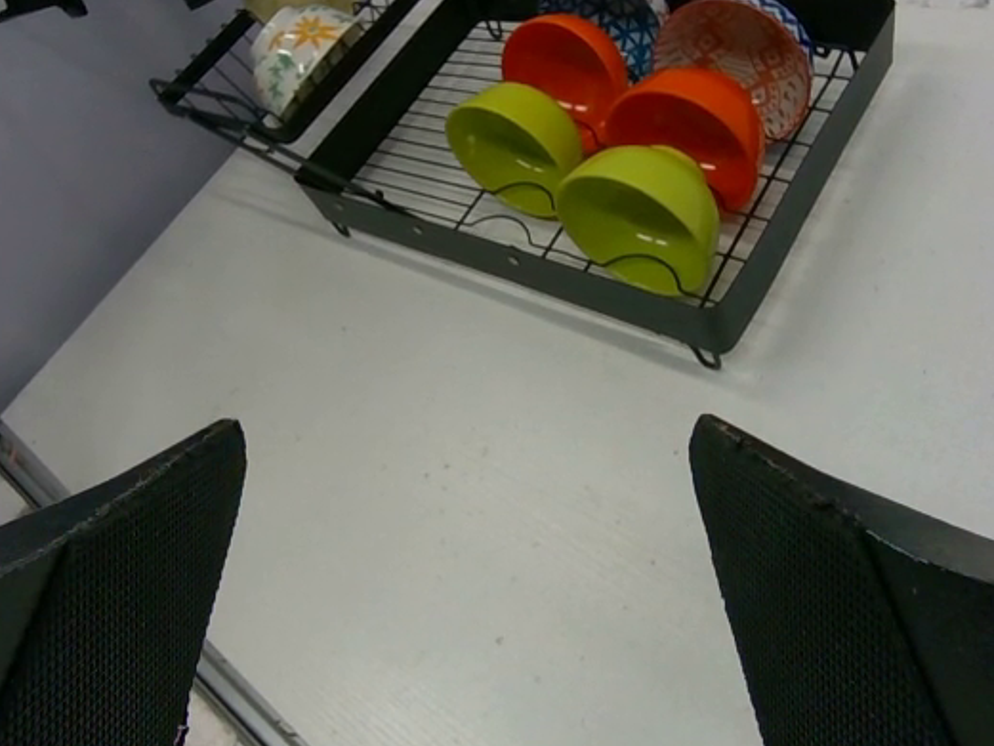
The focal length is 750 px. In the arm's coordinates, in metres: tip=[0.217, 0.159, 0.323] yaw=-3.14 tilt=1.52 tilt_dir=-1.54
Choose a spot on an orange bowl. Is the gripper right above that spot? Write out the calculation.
Orange bowl: pixel (695, 111)
Spot straight below the gripper: (710, 696)
Gap right in the image ≈ 0.062 m
Gap up in the image ≈ 0.312 m
Image right, in the arm's axes = (cos(yaw), sin(yaw)) = (cos(-3.14), sin(-3.14)) = (-1.000, -0.002)
Image up, in the arm's axes = (-sin(yaw), cos(yaw)) = (0.002, -1.000)
Move = gap right · image right + gap up · image up = 0.062 · (-1.000, -0.002) + 0.312 · (0.002, -1.000) = (-0.061, -0.312) m
Goal = tip + move = (0.217, 0.159) + (-0.061, -0.312) = (0.156, -0.153) m
Length of the move = √((-0.061)² + (-0.312)²) = 0.318 m
Lined up (within 0.02 m)? 0.318 ≥ 0.02, so no
